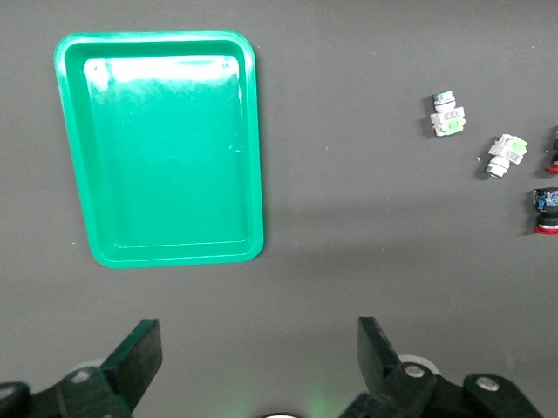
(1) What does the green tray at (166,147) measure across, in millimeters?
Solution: approx. 267 millimeters
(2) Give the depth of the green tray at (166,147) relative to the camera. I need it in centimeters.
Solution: approx. 51.2 centimeters
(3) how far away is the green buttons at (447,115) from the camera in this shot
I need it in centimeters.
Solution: approx. 51.0 centimeters
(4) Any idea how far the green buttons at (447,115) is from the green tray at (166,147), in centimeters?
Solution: approx. 43.0 centimeters
